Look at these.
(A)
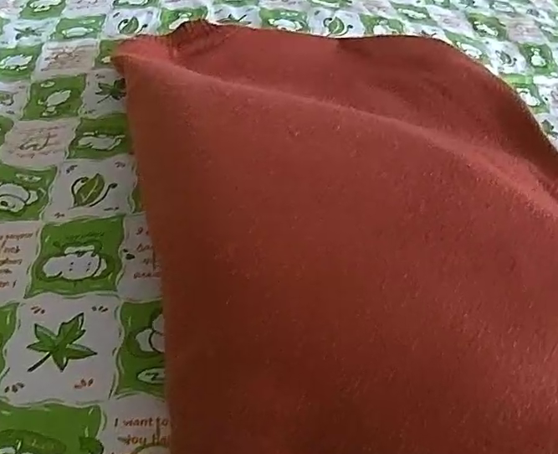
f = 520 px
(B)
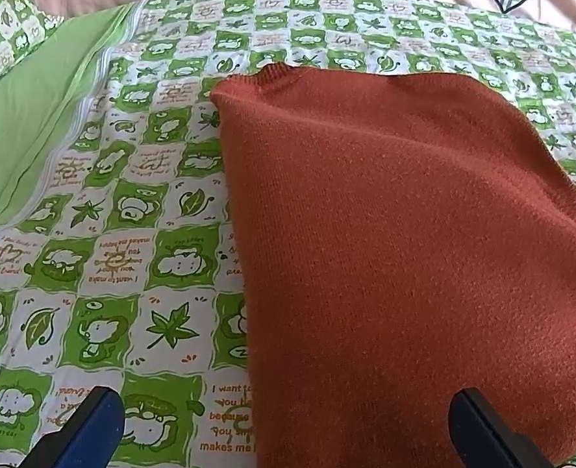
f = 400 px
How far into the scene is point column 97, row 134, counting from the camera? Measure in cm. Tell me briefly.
Depth: 31.8 cm.
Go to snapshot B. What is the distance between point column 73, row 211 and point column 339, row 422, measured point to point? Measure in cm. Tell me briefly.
Around 22.6 cm.
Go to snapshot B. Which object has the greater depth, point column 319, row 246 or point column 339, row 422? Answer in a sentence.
Point column 319, row 246 is the farther one.
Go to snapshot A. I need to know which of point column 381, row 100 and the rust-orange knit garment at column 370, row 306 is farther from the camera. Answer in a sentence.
The more distant is point column 381, row 100.
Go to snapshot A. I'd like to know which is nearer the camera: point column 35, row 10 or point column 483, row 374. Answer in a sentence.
Point column 483, row 374 is in front.
